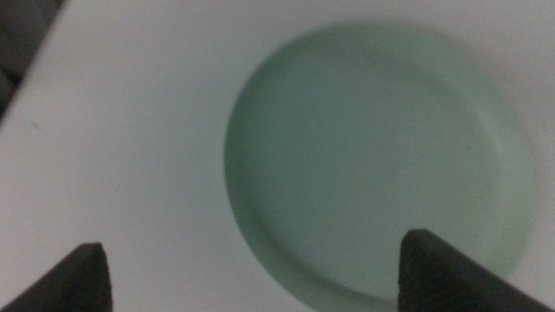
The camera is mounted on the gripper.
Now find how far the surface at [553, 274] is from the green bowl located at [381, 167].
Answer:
I'd say 0.123 meters.
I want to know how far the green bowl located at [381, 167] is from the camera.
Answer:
Roughly 0.337 meters from the viewpoint.
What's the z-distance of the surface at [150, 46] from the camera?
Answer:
Its depth is about 0.332 meters.
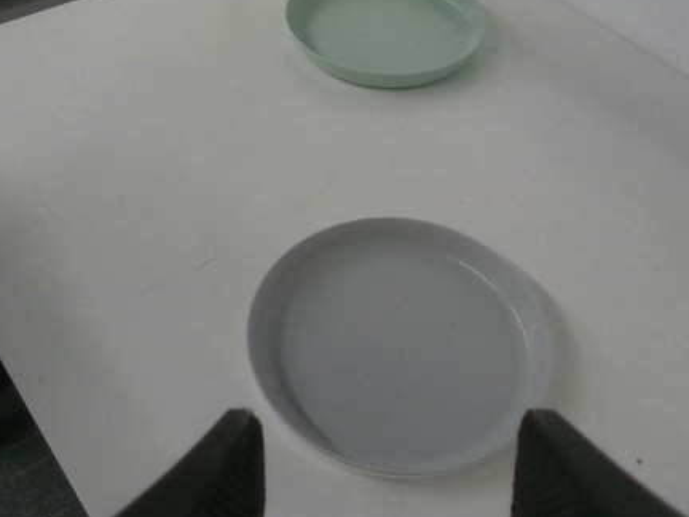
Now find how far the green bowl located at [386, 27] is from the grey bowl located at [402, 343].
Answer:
I'd say 0.336 meters.
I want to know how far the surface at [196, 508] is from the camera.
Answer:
Roughly 0.081 meters from the viewpoint.
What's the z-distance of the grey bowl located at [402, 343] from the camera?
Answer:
Its depth is about 0.456 meters.
